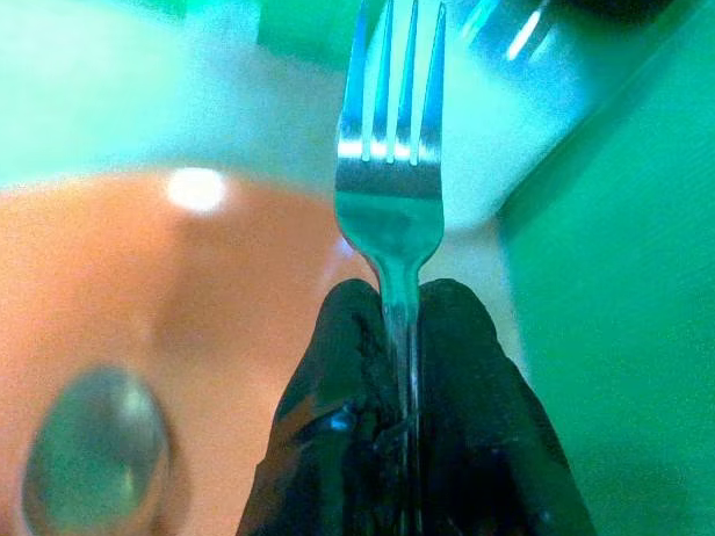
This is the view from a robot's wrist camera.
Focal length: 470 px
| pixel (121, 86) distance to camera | 234mm. |
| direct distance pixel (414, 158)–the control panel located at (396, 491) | Can't see any control panel. |
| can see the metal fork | Yep. |
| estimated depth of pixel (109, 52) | 240mm. |
